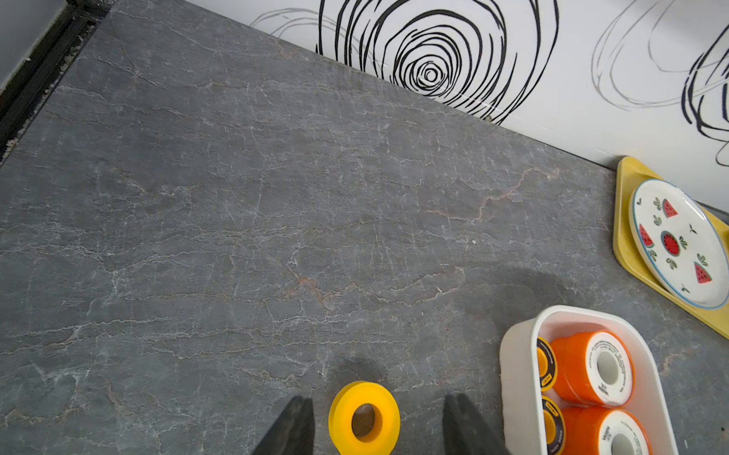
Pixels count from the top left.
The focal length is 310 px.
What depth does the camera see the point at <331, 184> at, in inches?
Looks like 13.9 in.
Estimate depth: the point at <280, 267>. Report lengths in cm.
Approximately 30.3 cm.
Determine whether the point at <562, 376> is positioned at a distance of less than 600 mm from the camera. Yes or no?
Yes
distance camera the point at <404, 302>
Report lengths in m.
That's 0.325 m.
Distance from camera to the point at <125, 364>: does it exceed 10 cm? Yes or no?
Yes
